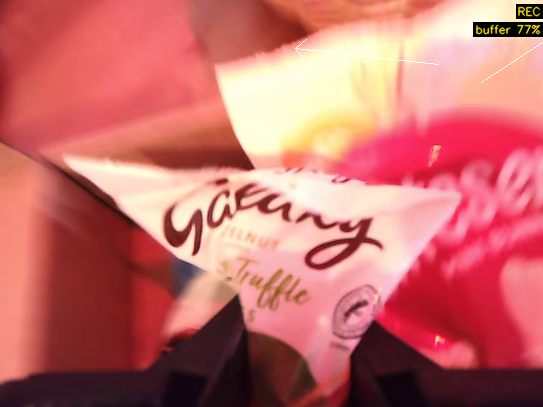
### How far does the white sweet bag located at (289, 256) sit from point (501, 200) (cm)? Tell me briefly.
Straight line: 7.5 centimetres.

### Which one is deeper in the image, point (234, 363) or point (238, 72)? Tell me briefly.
The farther one is point (238, 72).

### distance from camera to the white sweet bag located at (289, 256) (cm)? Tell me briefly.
I'd say 9.9 centimetres.

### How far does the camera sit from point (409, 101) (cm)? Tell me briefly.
The camera is 13.2 centimetres from point (409, 101).

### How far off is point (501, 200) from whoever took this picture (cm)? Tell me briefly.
Roughly 12.5 centimetres.

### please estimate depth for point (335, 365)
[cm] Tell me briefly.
Somewhere near 8.5 centimetres.

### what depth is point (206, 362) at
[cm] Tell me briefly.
It's 8.3 centimetres away.

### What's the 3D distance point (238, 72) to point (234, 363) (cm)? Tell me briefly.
Looks like 9.7 centimetres.

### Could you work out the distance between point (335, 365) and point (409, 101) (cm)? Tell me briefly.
Approximately 9.0 centimetres.

